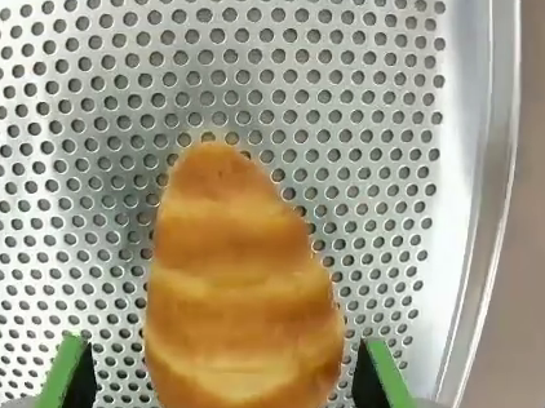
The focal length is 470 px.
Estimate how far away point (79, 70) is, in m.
0.148
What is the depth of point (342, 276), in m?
0.179
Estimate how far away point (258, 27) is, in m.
0.147
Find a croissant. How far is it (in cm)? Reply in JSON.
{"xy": [242, 316], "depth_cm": 13.2}
